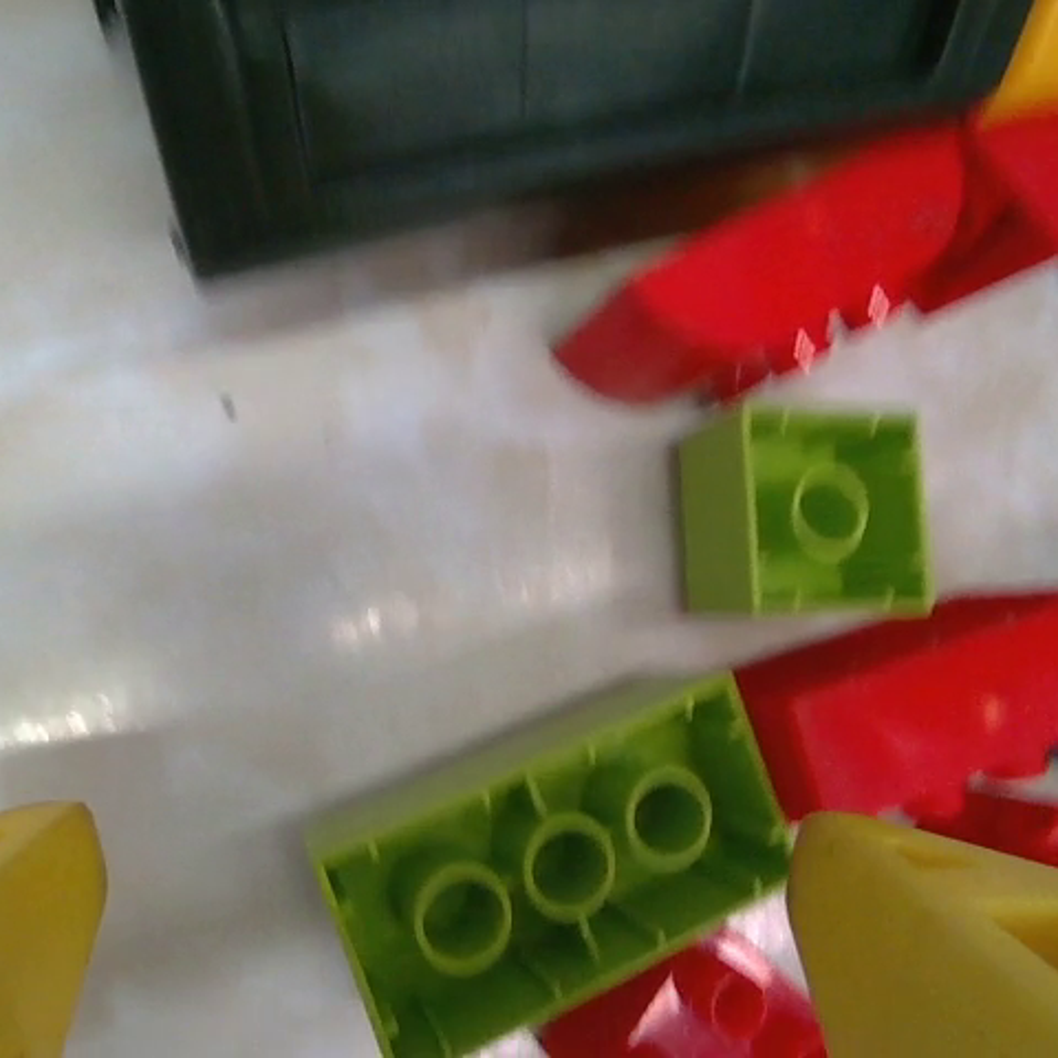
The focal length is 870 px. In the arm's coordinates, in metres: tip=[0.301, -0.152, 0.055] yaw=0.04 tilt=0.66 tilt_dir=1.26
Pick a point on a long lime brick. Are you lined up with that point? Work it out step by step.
Long lime brick: at (554, 882)
Where the gripper would land if lowered straight down: (394, 814)
Gap right in the picture ~ 0.024 m
Gap up in the picture ~ -0.010 m
Picture right, in the arm's axes = (cos(yaw), sin(yaw)) = (cos(0.04), sin(0.04)) = (0.999, 0.040)
Picture up, in the arm's axes = (-sin(yaw), cos(yaw)) = (-0.040, 0.999)
Move = gap right * picture right + gap up * picture up = 0.024 * (0.999, 0.040) + (-0.010) * (-0.040, 0.999) = (0.024, -0.009) m
Goal = tip + move = (0.301, -0.152) + (0.024, -0.009) = (0.325, -0.161) m
Length of the move = sqrt(0.024**2 + (-0.009)**2) = 0.026 m
Lined up (within 0.02 m)? 0.026 >= 0.02, so no
